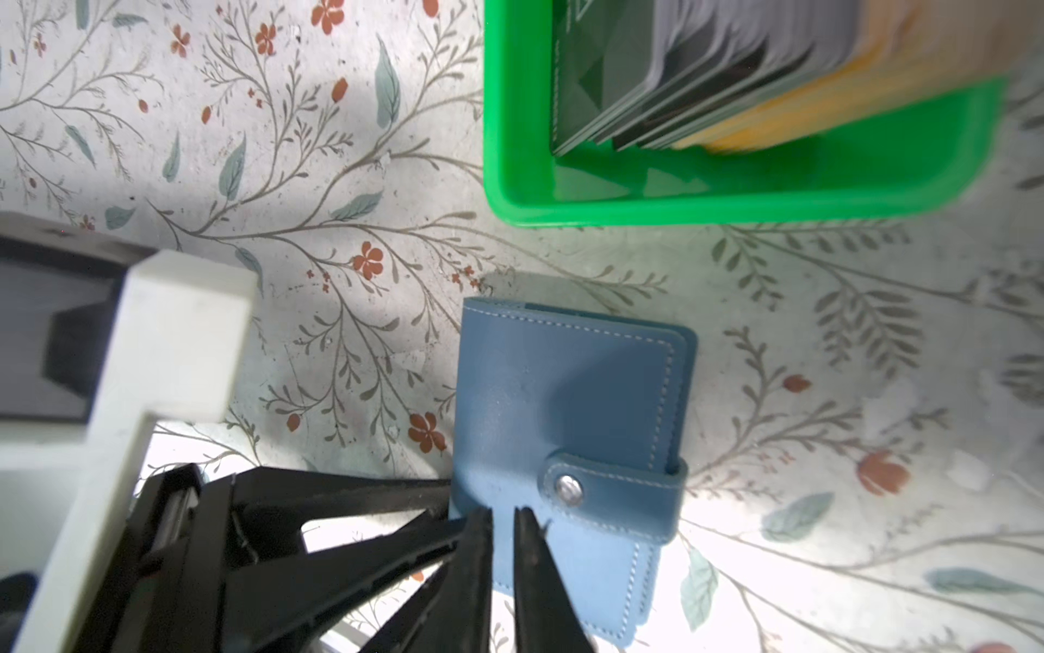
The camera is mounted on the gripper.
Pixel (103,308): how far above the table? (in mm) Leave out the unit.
95

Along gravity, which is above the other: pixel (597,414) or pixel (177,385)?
pixel (177,385)

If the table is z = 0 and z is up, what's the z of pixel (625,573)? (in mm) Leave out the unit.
16

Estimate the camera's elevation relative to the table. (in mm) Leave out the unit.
132

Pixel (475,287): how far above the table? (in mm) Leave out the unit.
0

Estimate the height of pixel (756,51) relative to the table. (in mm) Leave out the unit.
46

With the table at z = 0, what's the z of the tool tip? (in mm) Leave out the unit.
51

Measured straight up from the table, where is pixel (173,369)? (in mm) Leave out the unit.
87

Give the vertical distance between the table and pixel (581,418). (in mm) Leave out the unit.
19

